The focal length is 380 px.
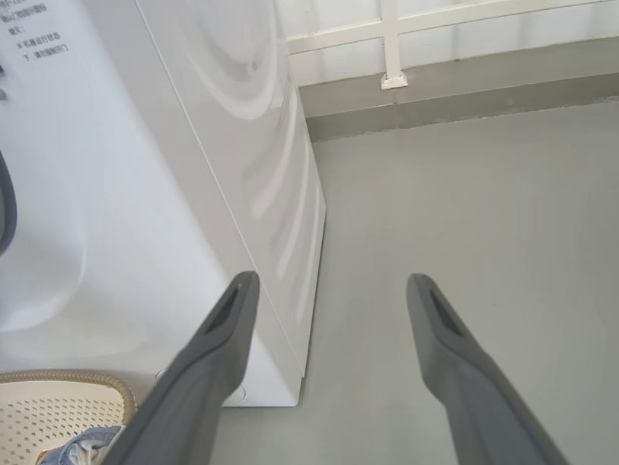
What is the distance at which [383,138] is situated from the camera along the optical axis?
3.226ft

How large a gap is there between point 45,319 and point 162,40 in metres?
0.311

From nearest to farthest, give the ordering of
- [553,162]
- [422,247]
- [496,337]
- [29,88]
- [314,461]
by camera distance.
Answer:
[29,88] < [314,461] < [496,337] < [422,247] < [553,162]

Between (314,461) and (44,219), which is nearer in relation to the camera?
(44,219)

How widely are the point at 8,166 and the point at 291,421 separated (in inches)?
15.93

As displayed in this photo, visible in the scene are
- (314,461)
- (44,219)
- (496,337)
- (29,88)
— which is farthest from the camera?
(496,337)

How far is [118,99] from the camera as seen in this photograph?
0.217 meters

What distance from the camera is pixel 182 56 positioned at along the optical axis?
27.0cm

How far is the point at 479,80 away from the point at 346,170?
1.410 feet

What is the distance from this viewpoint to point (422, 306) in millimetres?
93

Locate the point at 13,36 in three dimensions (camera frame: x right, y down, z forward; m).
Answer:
(-0.159, -0.105, 0.197)

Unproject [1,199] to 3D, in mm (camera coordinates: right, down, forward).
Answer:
(-247, -26, 302)

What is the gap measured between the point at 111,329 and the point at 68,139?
22.0cm

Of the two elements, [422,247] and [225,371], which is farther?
[422,247]

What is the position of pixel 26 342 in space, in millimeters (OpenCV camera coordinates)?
(-317, 124, 426)

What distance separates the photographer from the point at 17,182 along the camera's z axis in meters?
0.291

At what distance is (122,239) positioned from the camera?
29.5cm

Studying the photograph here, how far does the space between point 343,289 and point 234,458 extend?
283 millimetres

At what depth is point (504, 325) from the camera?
509 millimetres

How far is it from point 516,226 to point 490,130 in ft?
1.170

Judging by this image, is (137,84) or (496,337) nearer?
(137,84)

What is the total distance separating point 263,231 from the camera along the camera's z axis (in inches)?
16.03

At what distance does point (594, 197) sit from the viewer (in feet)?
2.123
